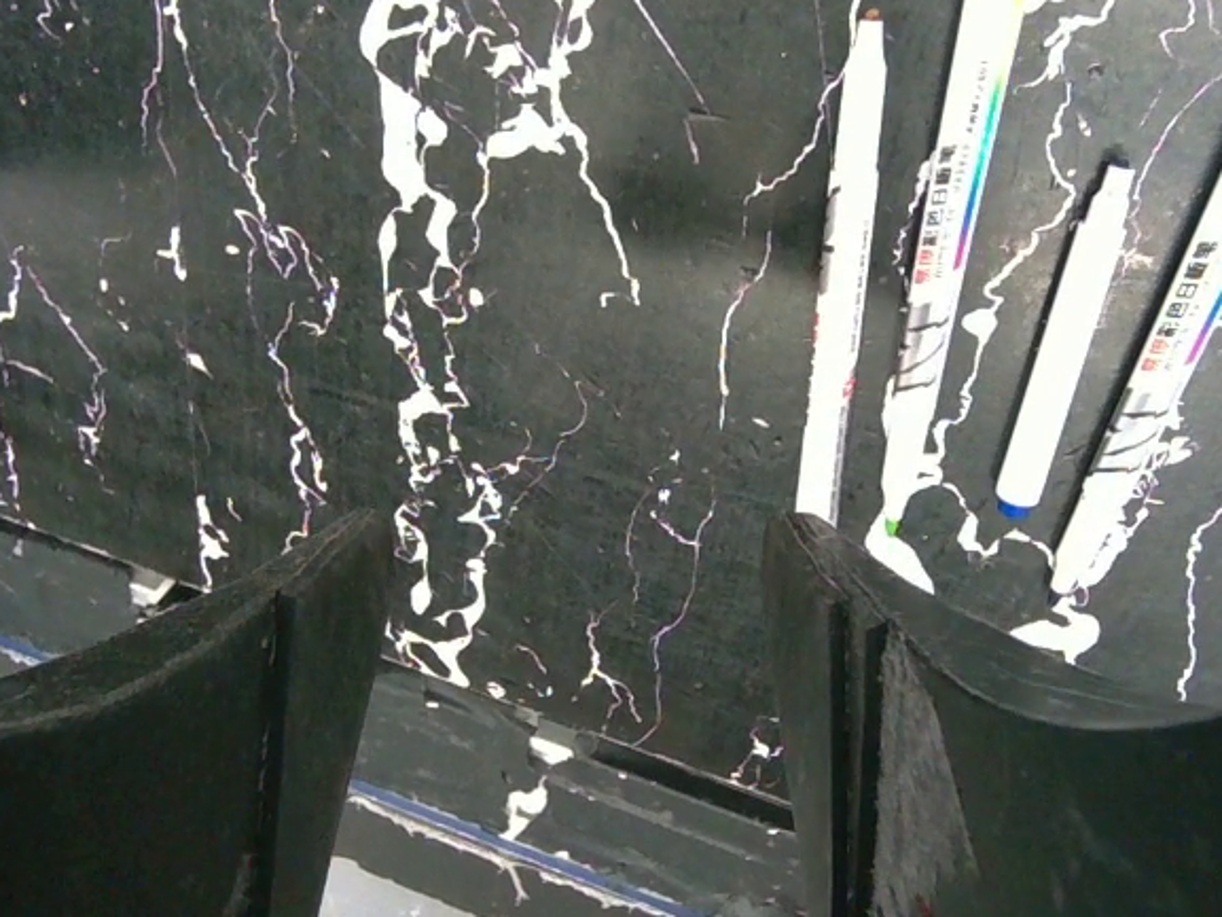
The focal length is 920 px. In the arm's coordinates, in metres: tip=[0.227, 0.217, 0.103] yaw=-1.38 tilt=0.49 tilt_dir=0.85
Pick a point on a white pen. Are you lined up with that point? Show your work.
White pen: pixel (1095, 253)
Going straight down, the gripper lands at: (700, 326)
Offset right in the picture: about 0.083 m
Offset up in the picture: about 0.028 m
Picture right, in the arm's axes = (cos(yaw), sin(yaw)) = (cos(-1.38), sin(-1.38)) = (0.190, -0.982)
Picture up, in the arm's axes = (-sin(yaw), cos(yaw)) = (0.982, 0.190)
Move = offset right * picture right + offset up * picture up = 0.083 * (0.190, -0.982) + 0.028 * (0.982, 0.190) = (0.043, -0.076) m
Target = tip + move = (0.227, 0.217) + (0.043, -0.076) = (0.270, 0.141) m
Distance to move = sqrt(0.043^2 + (-0.076)^2) = 0.087 m
Lined up (within 0.02 m)? 0.087 >= 0.02, so no
